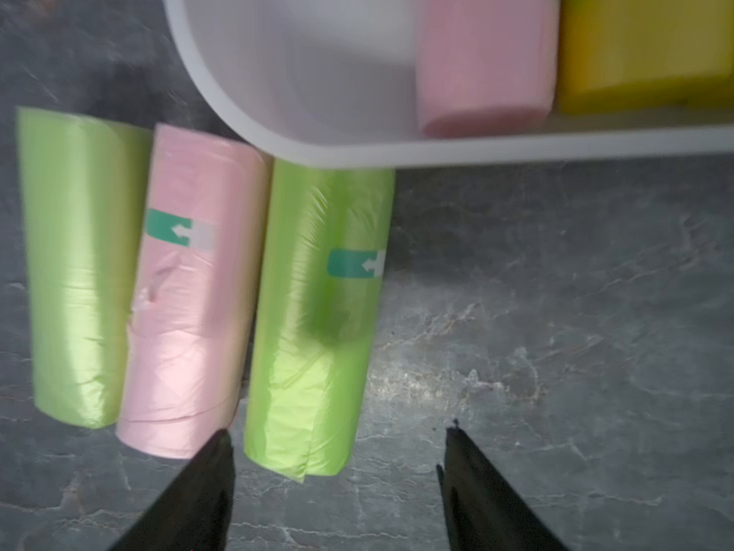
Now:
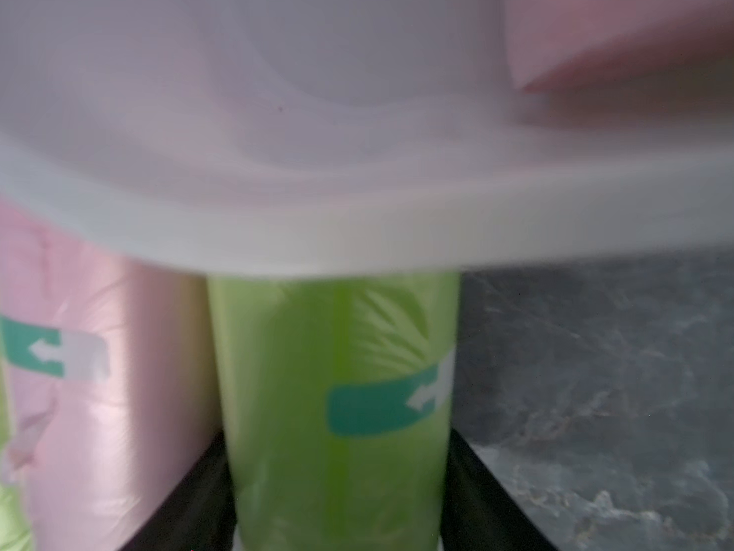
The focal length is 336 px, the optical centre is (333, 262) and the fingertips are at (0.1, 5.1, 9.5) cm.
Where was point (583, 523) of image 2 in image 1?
[462, 392]
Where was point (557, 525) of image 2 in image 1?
[448, 394]
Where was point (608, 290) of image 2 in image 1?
[472, 244]
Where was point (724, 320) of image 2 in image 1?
[527, 263]
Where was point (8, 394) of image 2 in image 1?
[142, 260]
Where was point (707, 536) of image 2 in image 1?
[528, 397]
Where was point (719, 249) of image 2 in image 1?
[522, 225]
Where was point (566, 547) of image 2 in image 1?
[453, 410]
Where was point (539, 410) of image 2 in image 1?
[438, 315]
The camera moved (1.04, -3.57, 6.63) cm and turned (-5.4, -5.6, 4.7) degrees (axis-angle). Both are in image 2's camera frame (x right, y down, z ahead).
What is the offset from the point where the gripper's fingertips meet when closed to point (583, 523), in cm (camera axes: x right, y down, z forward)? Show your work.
In image 1: (462, 392)
Lens distortion: small
With the camera's turn undone = (462, 392) rotated by (5.4, 5.6, -4.7) degrees = (506, 349)
Shift in y = 349 - 523 = -174 px
Pixels from centre = 349 - 262 = 87 px
Depth = (focal length * move down - pixels from centre * move ahead) / shift = (336 * (-3.57) - 87 * 6.63) / (-174) = (-1199.52 - 576.81) / (-174) = -1776.33 / (-174) = 10.2 cm
Right of the camera ~ 7.6 cm
Down from the camera ~ 7.4 cm
Offset = (right, down, depth) - fingertips = (7.6, 7.4, 10.2) - (0.1, 5.1, 9.5) = (7.5, 2.3, 0.7) cm
Between the fingers? no
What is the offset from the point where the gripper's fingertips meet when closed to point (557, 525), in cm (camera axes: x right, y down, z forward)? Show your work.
In image 1: (448, 394)
Lens distortion: small
With the camera's turn undone = (448, 394) rotated by (5.4, 5.6, -4.7) degrees = (491, 352)
Shift in y = 352 - 525 = -173 px
Pixels from centre = 352 - 262 = 90 px
Depth = (focal length * move down - pixels from centre * move ahead) / shift = (336 * (-3.57) - 90 * 6.63) / (-173) = (-1199.52 - 596.7) / (-173) = -1796.22 / (-173) = 10.4 cm
Right of the camera ~ 6.9 cm
Down from the camera ~ 7.6 cm
Offset = (right, down, depth) - fingertips = (6.9, 7.6, 10.4) - (0.1, 5.1, 9.5) = (6.8, 2.5, 0.9) cm
Between the fingers? no
